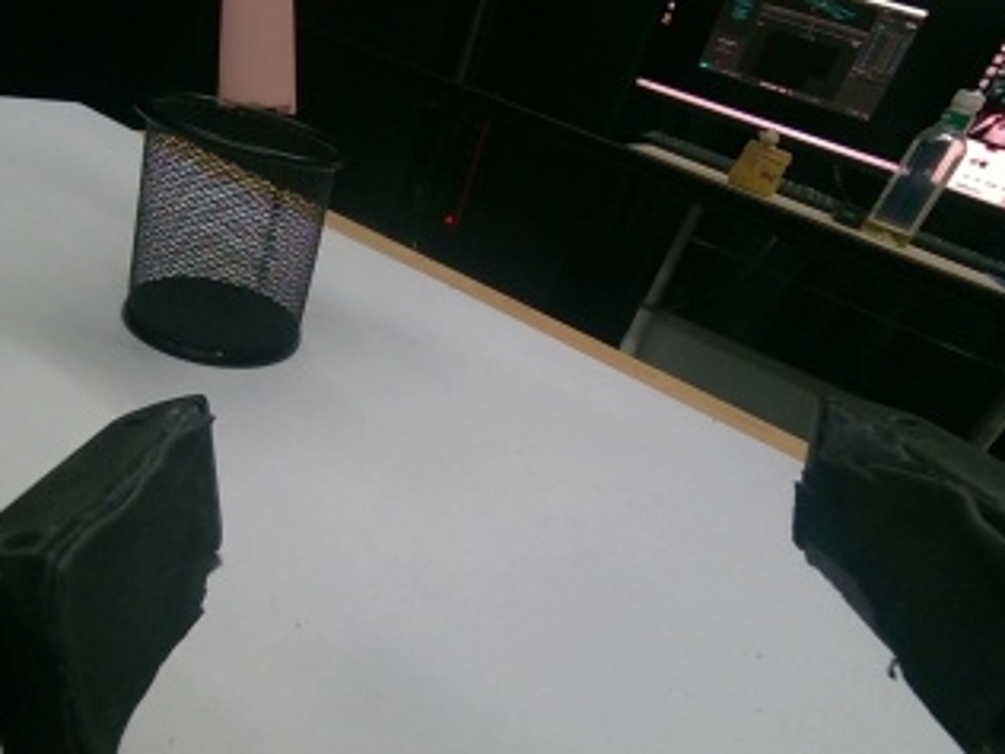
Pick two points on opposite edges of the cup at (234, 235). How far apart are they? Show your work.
Physical span ≈ 7.6 cm
Edges: (137, 214), (317, 254)
Apparent span = √((317 − 137)² + (254 − 214)²) = 184 px
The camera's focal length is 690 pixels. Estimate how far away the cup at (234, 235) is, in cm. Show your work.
Distance = focal length × physical span / apparent span = 690 × 7.6 / 184 = 28.5 cm
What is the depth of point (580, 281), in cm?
182.4
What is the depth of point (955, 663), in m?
0.068
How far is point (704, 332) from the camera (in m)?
1.723
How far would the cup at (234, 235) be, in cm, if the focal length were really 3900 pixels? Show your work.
Distance = focal length × physical span / apparent span = 3900 × 7.6 / 184 = 161.1 cm
